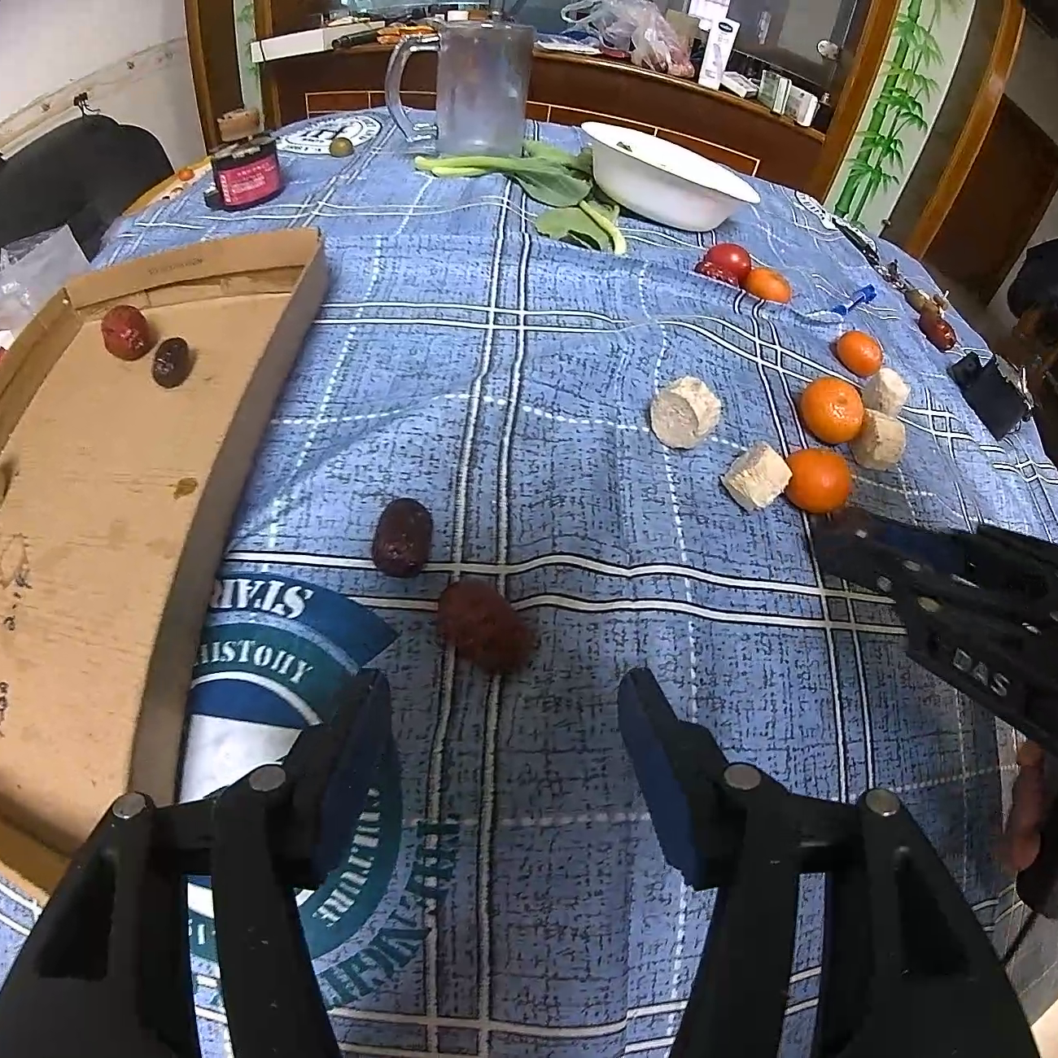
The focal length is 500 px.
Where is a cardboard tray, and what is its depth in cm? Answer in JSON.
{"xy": [85, 487], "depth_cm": 16.6}
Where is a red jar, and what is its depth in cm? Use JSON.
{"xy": [246, 175], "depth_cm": 27.4}
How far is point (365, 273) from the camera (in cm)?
24.8
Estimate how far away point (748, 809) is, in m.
0.07
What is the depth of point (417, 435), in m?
0.18
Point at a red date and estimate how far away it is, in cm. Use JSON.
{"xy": [484, 622], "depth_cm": 14.4}
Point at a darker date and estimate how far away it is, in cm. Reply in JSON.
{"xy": [400, 536], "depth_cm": 15.8}
